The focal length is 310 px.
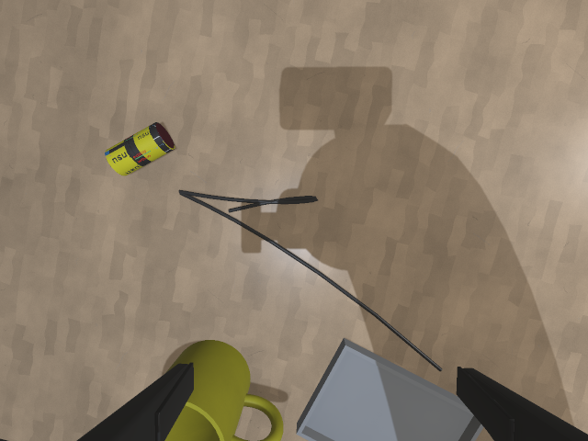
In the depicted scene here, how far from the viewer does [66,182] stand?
28.6cm

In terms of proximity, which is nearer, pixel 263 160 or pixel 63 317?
pixel 263 160

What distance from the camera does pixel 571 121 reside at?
258 millimetres

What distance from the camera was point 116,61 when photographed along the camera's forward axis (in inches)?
10.81

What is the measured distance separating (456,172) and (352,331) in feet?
0.56

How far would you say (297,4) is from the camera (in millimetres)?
262

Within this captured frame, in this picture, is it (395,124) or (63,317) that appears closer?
(395,124)

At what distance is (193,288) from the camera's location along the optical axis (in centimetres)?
28.8

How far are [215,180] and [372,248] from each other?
15.5 cm

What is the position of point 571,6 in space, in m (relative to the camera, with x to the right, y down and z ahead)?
(0.227, -0.175, 0.251)

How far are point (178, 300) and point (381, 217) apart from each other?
0.20 metres

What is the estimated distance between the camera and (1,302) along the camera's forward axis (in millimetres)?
300

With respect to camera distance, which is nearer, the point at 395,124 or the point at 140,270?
the point at 395,124

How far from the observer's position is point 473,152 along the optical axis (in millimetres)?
265

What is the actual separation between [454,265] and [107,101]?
1.130 ft

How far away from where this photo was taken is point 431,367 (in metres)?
0.28

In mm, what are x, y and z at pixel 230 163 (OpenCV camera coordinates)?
(-58, -52, 277)
